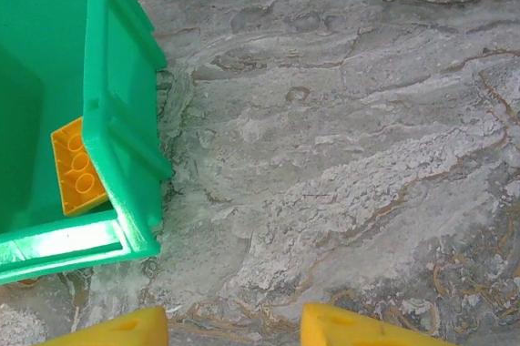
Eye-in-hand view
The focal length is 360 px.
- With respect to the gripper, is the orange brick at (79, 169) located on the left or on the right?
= left
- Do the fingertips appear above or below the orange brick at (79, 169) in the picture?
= below
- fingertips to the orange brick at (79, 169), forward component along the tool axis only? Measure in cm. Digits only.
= 13.6
